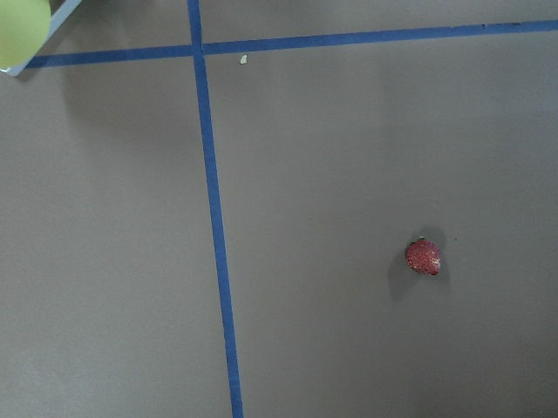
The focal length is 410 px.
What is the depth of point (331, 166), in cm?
37.2
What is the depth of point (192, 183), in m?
0.361
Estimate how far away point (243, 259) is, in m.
0.370
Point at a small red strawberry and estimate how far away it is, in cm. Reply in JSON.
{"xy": [421, 252], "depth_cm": 35.8}
